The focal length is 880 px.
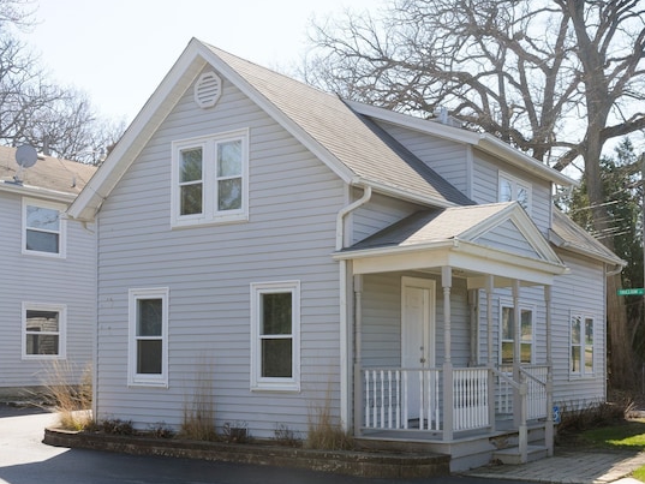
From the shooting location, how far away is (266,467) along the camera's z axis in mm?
12925

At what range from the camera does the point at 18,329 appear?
24038 millimetres

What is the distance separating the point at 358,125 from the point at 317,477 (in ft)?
25.6

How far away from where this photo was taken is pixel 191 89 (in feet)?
52.3

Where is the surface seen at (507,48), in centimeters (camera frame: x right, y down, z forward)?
(686, -717, 3254)

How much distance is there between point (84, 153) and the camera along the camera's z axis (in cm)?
4609

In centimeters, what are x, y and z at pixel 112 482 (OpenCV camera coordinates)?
(-277, 317, 1170)

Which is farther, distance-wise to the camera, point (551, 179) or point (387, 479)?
point (551, 179)

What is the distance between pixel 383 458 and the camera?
12086 mm

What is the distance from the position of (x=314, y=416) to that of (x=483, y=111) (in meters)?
21.4

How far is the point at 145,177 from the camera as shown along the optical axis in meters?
16.4

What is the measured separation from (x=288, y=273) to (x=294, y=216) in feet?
3.02

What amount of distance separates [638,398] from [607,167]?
9.64 m

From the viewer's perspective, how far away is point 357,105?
18868 millimetres

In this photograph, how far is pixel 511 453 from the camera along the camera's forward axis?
13.5 m

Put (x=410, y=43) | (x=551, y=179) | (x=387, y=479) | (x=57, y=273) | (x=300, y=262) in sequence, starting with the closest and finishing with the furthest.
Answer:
1. (x=387, y=479)
2. (x=300, y=262)
3. (x=551, y=179)
4. (x=57, y=273)
5. (x=410, y=43)

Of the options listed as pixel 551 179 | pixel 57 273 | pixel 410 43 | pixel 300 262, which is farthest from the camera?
pixel 410 43

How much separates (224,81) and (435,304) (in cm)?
544

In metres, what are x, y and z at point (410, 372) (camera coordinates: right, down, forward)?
(1.52, 2.28, 15.28)

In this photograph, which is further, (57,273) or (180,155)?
(57,273)

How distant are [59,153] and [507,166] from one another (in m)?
31.4

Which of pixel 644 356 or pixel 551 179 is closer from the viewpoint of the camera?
pixel 551 179

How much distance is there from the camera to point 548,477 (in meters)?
12.1
